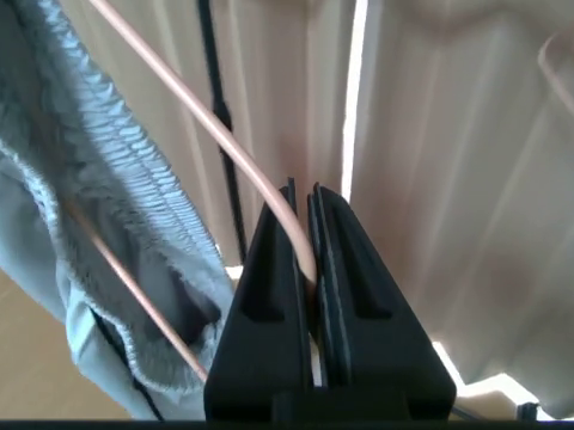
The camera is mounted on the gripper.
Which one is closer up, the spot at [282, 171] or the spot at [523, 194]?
The spot at [523, 194].
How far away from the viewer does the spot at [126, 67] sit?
814 millimetres.
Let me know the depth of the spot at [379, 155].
692 millimetres.
